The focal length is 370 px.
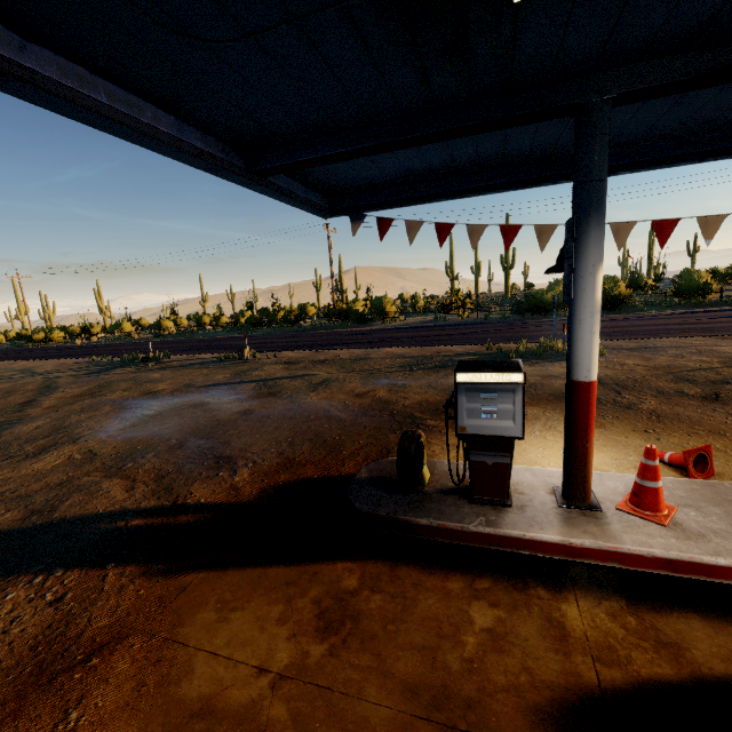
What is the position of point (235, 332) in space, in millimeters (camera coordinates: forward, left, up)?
(31656, 11327, 2918)

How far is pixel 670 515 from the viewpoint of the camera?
3623 mm

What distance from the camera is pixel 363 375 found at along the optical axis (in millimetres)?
11242

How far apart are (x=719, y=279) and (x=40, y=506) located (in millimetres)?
50117

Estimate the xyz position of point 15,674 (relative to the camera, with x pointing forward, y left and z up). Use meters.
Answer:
(2.77, 2.65, -2.33)

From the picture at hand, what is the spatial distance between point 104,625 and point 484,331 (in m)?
17.3

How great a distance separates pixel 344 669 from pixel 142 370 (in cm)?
1692

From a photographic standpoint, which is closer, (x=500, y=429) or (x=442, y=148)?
(x=500, y=429)

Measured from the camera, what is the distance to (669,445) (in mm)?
5422

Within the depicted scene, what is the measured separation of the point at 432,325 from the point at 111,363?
1835cm

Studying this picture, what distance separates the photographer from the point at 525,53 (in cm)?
280

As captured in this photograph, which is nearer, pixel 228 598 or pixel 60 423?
pixel 228 598

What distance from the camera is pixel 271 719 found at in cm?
231

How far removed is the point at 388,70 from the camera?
9.49 feet

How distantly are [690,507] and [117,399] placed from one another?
13.2 meters

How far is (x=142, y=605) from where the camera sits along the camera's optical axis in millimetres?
3350

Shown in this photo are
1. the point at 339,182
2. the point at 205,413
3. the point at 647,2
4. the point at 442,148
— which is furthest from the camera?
the point at 205,413

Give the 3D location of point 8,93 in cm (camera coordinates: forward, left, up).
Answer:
(234, 228, 174)

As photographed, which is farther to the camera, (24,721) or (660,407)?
(660,407)

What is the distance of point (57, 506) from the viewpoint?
5.09 metres

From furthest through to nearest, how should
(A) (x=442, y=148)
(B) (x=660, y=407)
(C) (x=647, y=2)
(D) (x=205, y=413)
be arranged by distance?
1. (D) (x=205, y=413)
2. (B) (x=660, y=407)
3. (A) (x=442, y=148)
4. (C) (x=647, y=2)

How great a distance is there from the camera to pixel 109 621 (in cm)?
319

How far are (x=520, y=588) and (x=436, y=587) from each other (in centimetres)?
72
